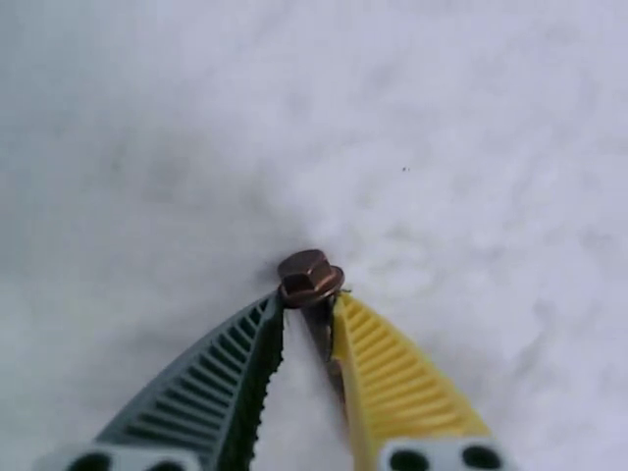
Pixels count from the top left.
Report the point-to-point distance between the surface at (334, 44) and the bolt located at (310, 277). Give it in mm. 57 millimetres
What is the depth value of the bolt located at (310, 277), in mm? 114 millimetres
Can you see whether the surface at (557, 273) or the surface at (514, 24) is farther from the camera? the surface at (557, 273)
